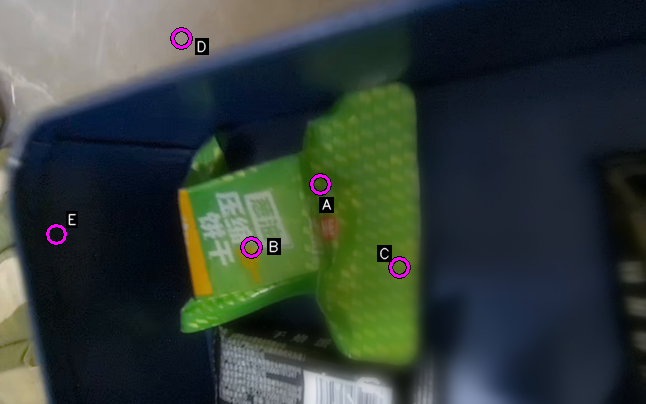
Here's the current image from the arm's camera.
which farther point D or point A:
Point D
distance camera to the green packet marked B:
109 millimeters
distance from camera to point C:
105 millimeters
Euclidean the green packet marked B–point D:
82 millimeters
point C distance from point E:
91 millimeters
